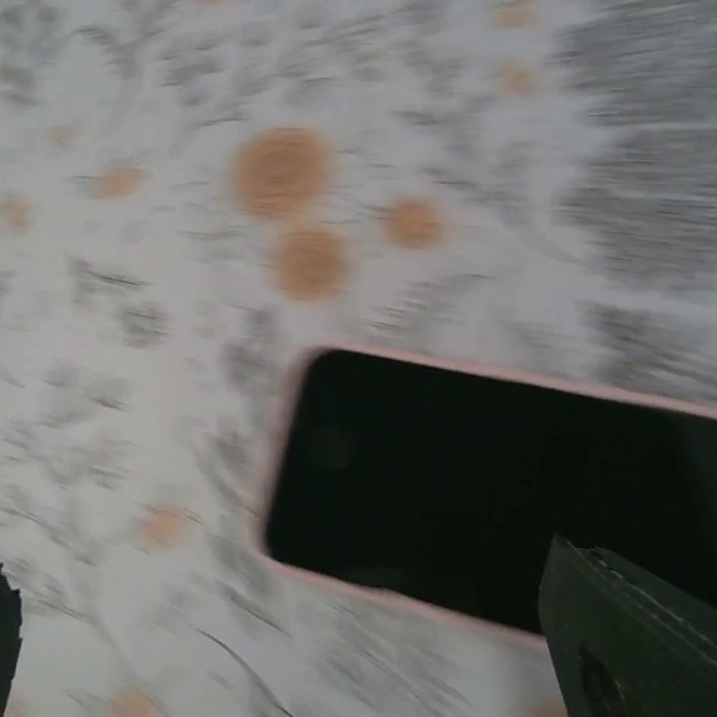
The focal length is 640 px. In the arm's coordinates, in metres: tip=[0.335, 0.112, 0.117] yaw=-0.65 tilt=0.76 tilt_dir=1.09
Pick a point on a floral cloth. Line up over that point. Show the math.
Floral cloth: at (88, 200)
Where the gripper would land: (357, 579)
Error right in the image ≈ -0.103 m
Error up in the image ≈ 0.147 m
Image right, in the arm's axes = (cos(yaw), sin(yaw)) = (cos(-0.65), sin(-0.65)) = (0.796, -0.605)
Image up, in the arm's axes = (-sin(yaw), cos(yaw)) = (0.605, 0.796)
Move = error right · image right + error up · image up = -0.103 · (0.796, -0.605) + 0.147 · (0.605, 0.796) = (0.007, 0.179) m
New position = tip + move = (0.335, 0.112) + (0.007, 0.179) = (0.342, 0.291) m
Length of the move = √(0.007² + 0.179²) = 0.179 m
Lined up already (within 0.02 m)? 0.179 ≥ 0.02, so no
